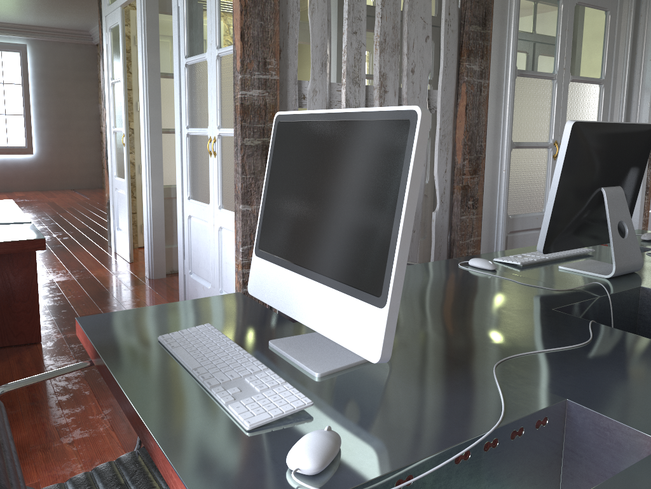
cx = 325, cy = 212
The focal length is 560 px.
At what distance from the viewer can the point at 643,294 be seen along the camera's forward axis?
65.7 inches

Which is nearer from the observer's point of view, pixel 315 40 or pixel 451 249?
pixel 315 40

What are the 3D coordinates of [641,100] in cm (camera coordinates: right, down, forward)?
(211, -75, 375)

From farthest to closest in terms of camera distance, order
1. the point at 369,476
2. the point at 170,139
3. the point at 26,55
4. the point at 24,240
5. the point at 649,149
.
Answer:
1. the point at 26,55
2. the point at 170,139
3. the point at 24,240
4. the point at 649,149
5. the point at 369,476

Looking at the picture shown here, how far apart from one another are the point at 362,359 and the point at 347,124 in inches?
17.7

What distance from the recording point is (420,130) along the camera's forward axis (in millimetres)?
881

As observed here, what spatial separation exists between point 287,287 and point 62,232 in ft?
19.7

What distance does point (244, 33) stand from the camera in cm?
222

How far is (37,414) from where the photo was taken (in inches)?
92.1

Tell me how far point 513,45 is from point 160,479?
9.01 feet

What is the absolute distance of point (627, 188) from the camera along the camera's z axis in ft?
6.15

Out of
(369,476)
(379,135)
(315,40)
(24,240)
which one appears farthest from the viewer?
(24,240)

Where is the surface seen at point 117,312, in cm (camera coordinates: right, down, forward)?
(-50, 24, 137)

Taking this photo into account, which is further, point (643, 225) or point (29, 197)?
point (29, 197)

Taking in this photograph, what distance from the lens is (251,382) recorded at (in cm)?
97

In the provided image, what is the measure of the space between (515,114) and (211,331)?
2598 millimetres

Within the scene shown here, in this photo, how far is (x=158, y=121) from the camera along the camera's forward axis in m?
4.33

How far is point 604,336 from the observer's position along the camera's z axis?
49.2 inches

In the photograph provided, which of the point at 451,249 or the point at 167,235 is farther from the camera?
the point at 167,235

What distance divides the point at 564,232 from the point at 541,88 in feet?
6.13

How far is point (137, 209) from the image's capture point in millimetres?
5578

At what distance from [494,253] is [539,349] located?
968mm

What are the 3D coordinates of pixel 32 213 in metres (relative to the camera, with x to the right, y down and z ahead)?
(-4.07, 0.01, 7.80)
